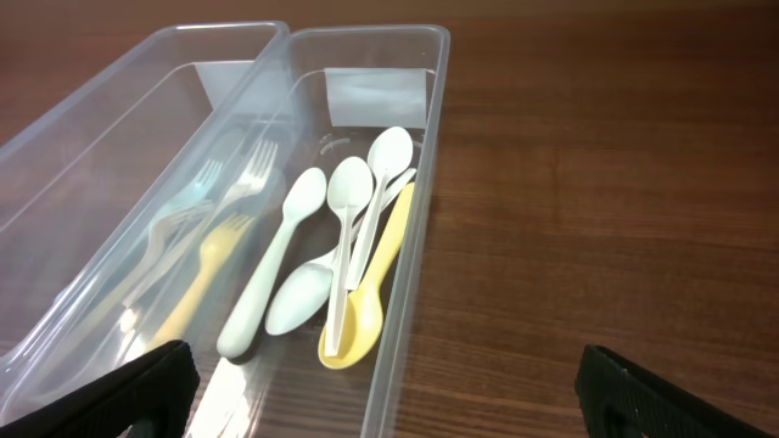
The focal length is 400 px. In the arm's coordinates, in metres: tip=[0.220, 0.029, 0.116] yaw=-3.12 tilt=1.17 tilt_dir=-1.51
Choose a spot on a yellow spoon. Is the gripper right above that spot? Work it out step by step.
Yellow spoon: at (363, 315)
Spot straight below the gripper: below the picture
Offset right in the picture ≈ -0.023 m
Offset up in the picture ≈ 0.076 m
Picture right, in the arm's axes = (cos(yaw), sin(yaw)) = (cos(-3.12), sin(-3.12)) = (-1.000, -0.022)
Picture up, in the arm's axes = (-sin(yaw), cos(yaw)) = (0.022, -1.000)
Move = offset right · picture right + offset up · picture up = -0.023 · (-1.000, -0.022) + 0.076 · (0.022, -1.000) = (0.025, -0.075) m
Target = tip + move = (0.220, 0.029) + (0.025, -0.075) = (0.245, -0.046) m
Distance to move = √(0.025² + (-0.075)²) = 0.079 m
Lined up (within 0.02 m)? 0.079 ≥ 0.02, so no
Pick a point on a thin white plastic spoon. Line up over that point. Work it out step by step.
Thin white plastic spoon: at (391, 153)
Spot straight below the gripper: below the picture
Offset right in the picture ≈ -0.007 m
Offset up in the picture ≈ 0.220 m
Picture right, in the arm's axes = (cos(yaw), sin(yaw)) = (cos(-3.12), sin(-3.12)) = (-1.000, -0.022)
Picture up, in the arm's axes = (-sin(yaw), cos(yaw)) = (0.022, -1.000)
Move = offset right · picture right + offset up · picture up = -0.007 · (-1.000, -0.022) + 0.220 · (0.022, -1.000) = (0.012, -0.220) m
Target = tip + move = (0.220, 0.029) + (0.012, -0.220) = (0.232, -0.191) m
Distance to move = √(0.012² + (-0.220)²) = 0.220 m
Lined up to begin with (within 0.02 m)? 0.220 ≥ 0.02, so no
